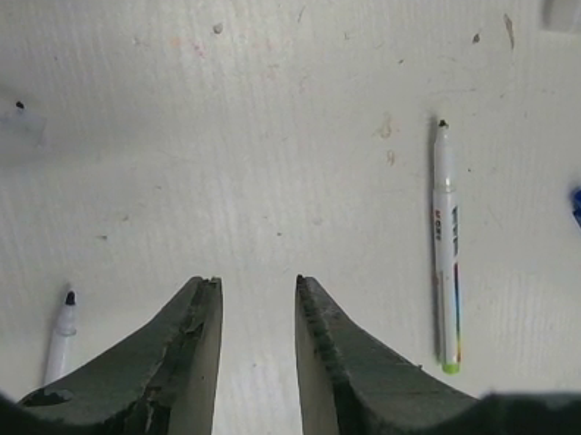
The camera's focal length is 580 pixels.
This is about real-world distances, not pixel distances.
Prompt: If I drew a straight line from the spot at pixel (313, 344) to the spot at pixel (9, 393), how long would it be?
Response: 18 cm

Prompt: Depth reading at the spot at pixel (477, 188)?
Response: The camera is 27 cm from the spot at pixel (477, 188).

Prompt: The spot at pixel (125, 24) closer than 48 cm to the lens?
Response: yes

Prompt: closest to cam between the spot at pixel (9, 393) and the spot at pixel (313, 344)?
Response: The spot at pixel (313, 344) is closer to the camera.

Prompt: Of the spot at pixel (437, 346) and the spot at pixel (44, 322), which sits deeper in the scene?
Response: The spot at pixel (437, 346) is farther.

